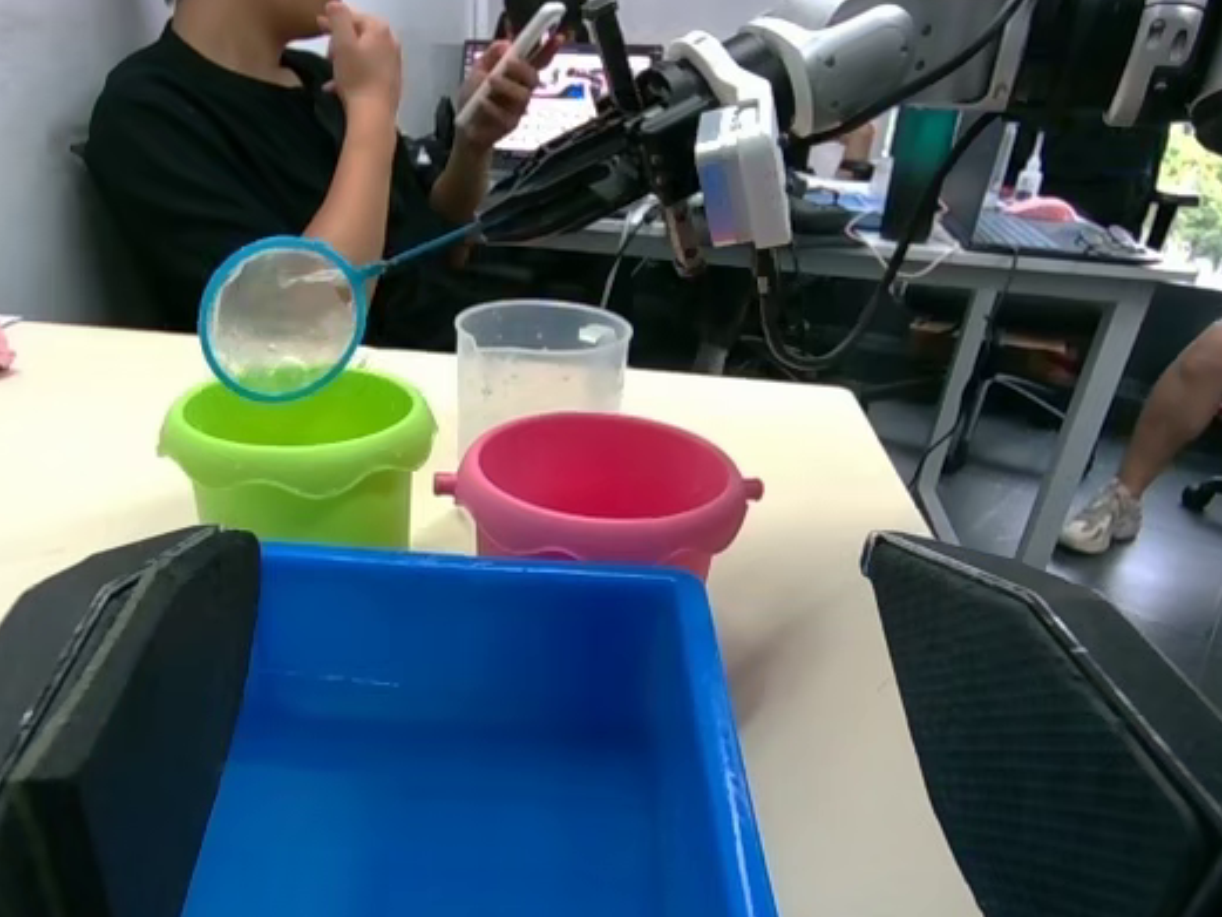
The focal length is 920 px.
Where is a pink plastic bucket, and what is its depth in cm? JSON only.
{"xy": [568, 484], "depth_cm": 43.1}
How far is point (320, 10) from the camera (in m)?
0.981
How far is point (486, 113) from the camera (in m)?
1.024
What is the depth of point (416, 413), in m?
0.407
